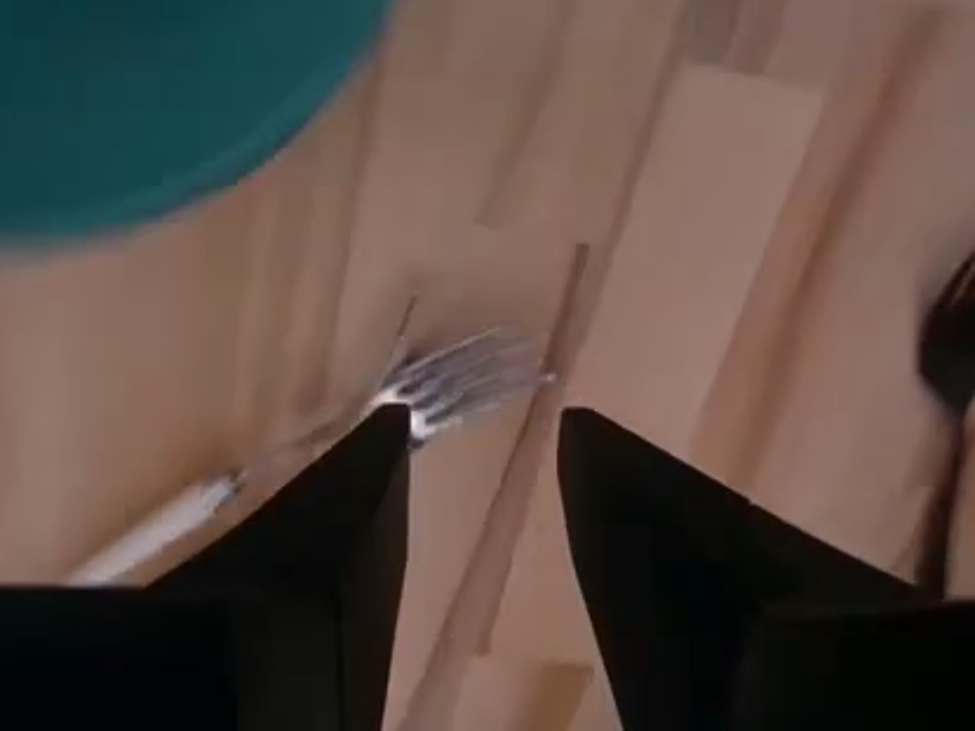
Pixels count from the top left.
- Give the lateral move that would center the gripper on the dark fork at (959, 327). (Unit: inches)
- Something like 5.8 in to the right.
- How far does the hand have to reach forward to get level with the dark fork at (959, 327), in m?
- Roughly 0.113 m ahead of the tips.
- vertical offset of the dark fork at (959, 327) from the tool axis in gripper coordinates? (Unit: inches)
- Go 1.0 in down.
